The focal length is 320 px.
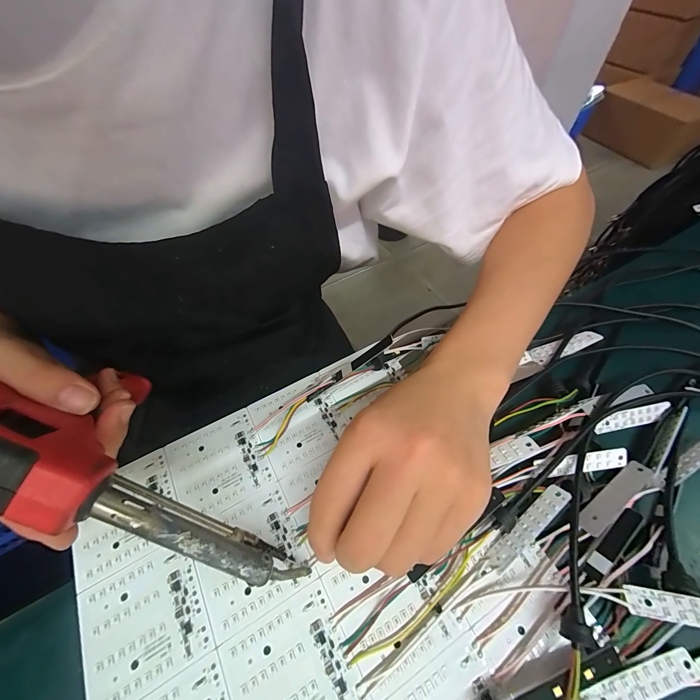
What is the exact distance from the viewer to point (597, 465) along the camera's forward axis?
0.200 meters

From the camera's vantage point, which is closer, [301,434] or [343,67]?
[343,67]

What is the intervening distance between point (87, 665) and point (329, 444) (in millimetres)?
155

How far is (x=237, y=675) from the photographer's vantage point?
0.508 ft

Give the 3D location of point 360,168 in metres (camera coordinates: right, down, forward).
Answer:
(0.006, -0.105, 0.187)

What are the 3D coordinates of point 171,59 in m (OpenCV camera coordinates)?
(-0.074, -0.120, 0.134)

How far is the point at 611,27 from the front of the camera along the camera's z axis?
1.350 m

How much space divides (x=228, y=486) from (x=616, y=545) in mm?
222

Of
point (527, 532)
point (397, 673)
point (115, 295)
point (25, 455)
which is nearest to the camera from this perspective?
point (25, 455)

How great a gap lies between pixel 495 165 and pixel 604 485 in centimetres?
21.2

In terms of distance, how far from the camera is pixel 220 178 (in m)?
0.177

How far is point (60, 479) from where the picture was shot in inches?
5.07

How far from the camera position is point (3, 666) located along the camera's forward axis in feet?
0.513

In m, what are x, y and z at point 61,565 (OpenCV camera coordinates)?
(-0.603, 0.452, 0.678)

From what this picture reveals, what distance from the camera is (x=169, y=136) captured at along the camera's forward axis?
0.152 m

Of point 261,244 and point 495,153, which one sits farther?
point 495,153

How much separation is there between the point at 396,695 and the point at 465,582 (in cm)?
5.9

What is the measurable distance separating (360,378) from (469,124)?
17.4 cm

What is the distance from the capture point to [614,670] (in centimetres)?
15.0

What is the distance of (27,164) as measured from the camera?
0.484 ft

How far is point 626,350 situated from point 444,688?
9.68 inches

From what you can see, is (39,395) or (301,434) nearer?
(39,395)

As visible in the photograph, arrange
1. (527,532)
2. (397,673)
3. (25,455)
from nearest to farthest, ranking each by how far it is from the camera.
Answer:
(25,455)
(397,673)
(527,532)
